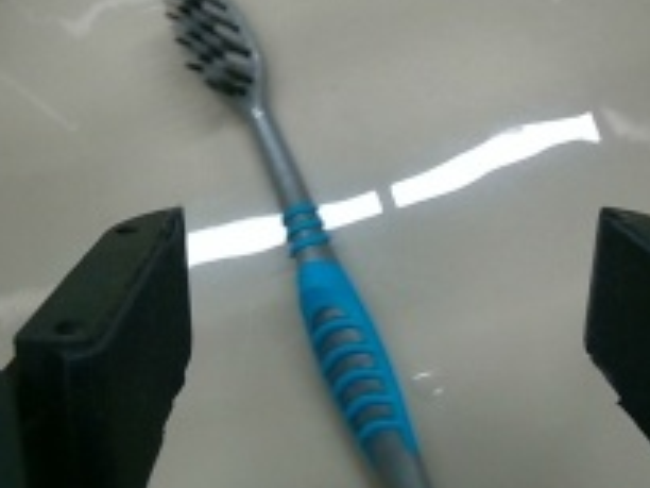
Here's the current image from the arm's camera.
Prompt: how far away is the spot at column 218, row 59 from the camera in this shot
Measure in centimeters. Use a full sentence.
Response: Along the camera's viewing axis, the spot at column 218, row 59 is 14.8 cm out.

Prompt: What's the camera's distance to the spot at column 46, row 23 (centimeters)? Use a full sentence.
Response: The camera is separated from the spot at column 46, row 23 by 16.3 cm.

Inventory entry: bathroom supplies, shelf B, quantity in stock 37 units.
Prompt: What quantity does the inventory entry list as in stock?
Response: The entry lists 37 units in stock.

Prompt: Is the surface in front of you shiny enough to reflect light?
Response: Yes, bright reflections show on it.

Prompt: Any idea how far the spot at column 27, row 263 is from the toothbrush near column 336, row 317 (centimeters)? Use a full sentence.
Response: The spot at column 27, row 263 and the toothbrush near column 336, row 317 sit about 7.2 cm from each other.

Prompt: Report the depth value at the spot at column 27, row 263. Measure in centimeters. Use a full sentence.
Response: The spot at column 27, row 263 sits 15.4 cm from the camera.

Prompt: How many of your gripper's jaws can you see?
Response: Two jaws

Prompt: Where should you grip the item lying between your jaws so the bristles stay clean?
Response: By its handle, away from the bristles

